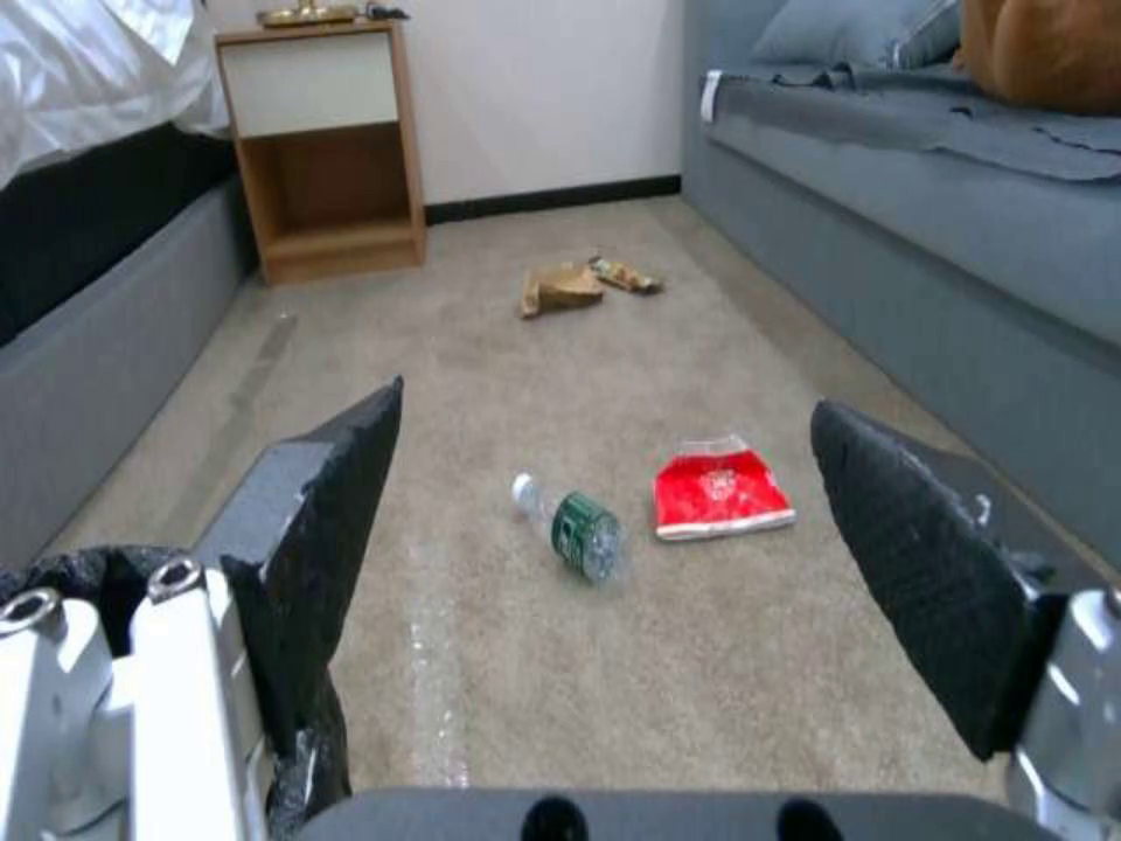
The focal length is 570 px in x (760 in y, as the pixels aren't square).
> How far apart, point to point, are the green label at [578, 515] and the red snack packet at [718, 492]?
7.4 inches
> Tell me the actual length of the red snack packet at [718, 492].
6.1 inches
